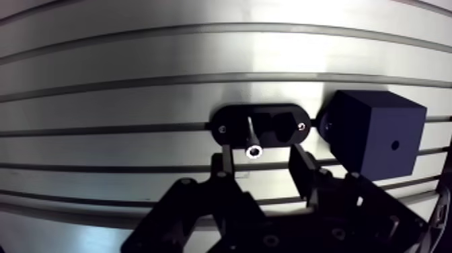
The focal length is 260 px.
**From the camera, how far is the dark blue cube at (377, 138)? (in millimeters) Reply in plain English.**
The dark blue cube at (377, 138) has a depth from the camera of 199 millimeters.

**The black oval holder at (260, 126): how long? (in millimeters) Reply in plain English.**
At its longest, the black oval holder at (260, 126) measures roughly 104 millimeters.

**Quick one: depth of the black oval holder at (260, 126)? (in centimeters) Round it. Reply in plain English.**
The depth of the black oval holder at (260, 126) is 26 centimeters.

